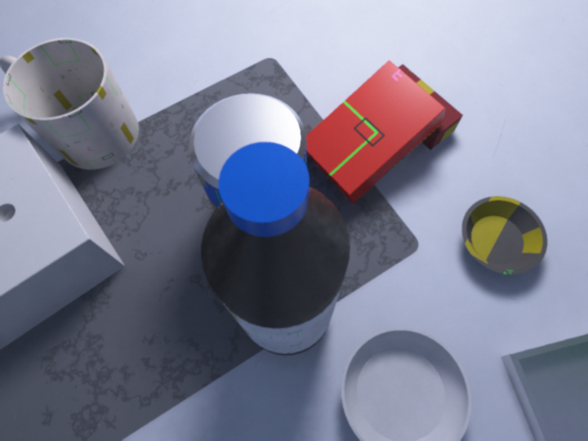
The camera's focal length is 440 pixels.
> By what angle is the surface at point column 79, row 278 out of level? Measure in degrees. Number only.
90
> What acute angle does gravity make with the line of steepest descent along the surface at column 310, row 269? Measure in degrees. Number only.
27
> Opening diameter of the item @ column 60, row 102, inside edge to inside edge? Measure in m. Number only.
0.074
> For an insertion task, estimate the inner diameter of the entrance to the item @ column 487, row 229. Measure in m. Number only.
0.058
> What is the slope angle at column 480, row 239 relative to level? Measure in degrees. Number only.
0
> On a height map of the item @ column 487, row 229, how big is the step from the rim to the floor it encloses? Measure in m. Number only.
0.013
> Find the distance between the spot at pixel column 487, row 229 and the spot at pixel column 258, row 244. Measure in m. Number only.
0.262
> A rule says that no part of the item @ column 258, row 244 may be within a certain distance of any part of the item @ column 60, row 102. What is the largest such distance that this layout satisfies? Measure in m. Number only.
0.164
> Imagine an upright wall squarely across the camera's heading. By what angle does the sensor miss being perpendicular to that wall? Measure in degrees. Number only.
23
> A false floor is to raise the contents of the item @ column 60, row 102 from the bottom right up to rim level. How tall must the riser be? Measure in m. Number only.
0.069
